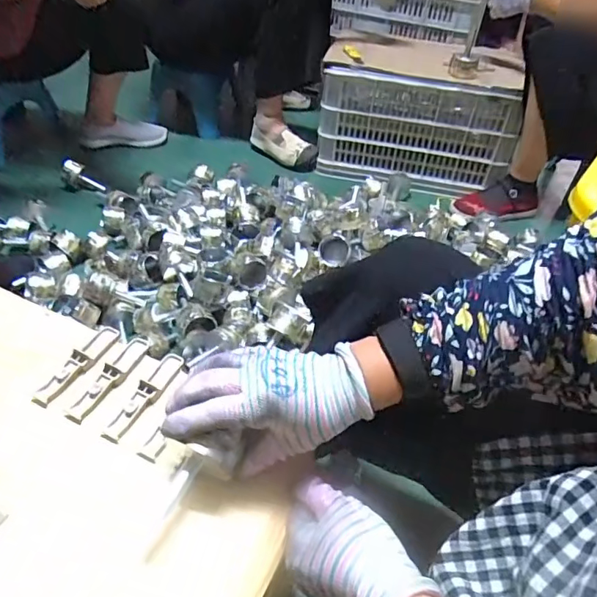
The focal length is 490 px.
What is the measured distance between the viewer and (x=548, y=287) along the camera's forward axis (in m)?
0.33

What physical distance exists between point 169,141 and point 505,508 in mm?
1330

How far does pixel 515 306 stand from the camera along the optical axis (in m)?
0.34

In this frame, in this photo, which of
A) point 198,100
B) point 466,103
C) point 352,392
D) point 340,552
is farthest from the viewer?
point 198,100

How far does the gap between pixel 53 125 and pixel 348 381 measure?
1.26 m

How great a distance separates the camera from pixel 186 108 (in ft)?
4.62

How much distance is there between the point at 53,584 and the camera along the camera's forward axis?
1.126ft

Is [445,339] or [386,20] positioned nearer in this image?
[445,339]

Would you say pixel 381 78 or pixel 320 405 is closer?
pixel 320 405

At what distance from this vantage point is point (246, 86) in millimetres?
1443

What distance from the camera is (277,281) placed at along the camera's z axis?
0.86 m

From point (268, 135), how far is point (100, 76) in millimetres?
463

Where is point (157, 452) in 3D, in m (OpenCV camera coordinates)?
(-0.121, 0.132, 0.419)

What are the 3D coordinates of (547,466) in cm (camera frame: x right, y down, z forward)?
(19.9, 13.4, 39.1)

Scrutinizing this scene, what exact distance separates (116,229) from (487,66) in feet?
3.13

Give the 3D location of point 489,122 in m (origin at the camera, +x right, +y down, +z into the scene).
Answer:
(0.459, -0.422, 1.172)

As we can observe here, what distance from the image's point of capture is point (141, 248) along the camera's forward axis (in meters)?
0.97

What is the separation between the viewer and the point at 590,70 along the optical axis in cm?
107.5

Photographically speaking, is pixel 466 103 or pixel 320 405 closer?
pixel 320 405

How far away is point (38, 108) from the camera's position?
4.135 feet

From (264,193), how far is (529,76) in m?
0.63

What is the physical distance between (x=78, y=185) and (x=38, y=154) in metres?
0.19

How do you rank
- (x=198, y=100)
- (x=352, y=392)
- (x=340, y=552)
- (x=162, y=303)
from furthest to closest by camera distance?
(x=198, y=100), (x=162, y=303), (x=352, y=392), (x=340, y=552)
